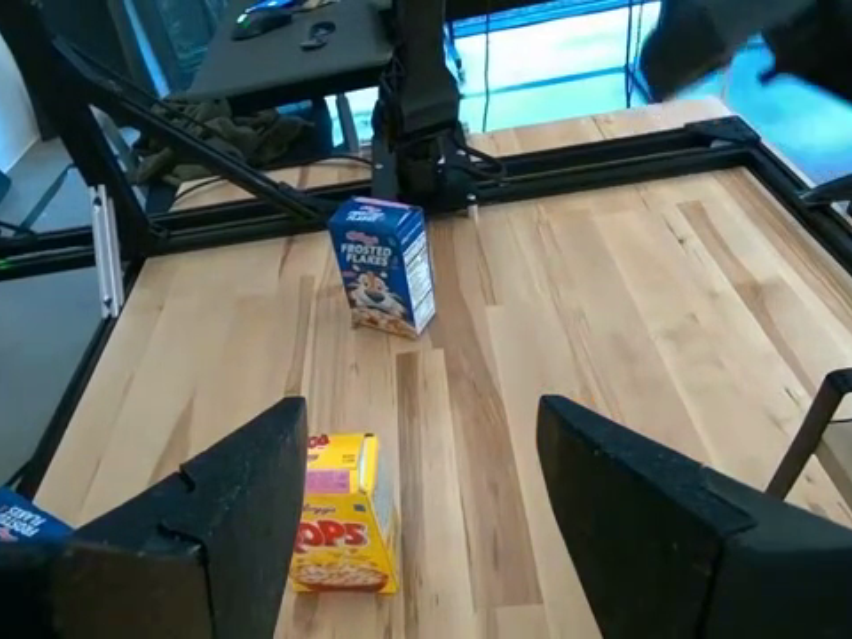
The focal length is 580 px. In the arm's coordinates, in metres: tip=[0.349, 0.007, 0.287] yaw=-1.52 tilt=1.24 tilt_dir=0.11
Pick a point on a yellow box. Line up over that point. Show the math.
Yellow box: pixel (347, 560)
Spot straight below the gripper: below the image
Error right in the image ≈ -0.072 m
Error up in the image ≈ 0.104 m
Image right, in the arm's axes = (cos(yaw), sin(yaw)) = (cos(-1.52), sin(-1.52)) = (0.051, -0.999)
Image up, in the arm's axes = (-sin(yaw), cos(yaw)) = (0.999, 0.051)
Move = error right × image right + error up × image up = -0.072 × (0.051, -0.999) + 0.104 × (0.999, 0.051) = (0.100, 0.077) m
Goal = tip + move = (0.349, 0.007) + (0.100, 0.077) = (0.449, 0.084) m
Length of the move = √(0.100² + 0.077²) = 0.126 m
Lined up already (within 0.02 m)? 0.126 ≥ 0.02, so no
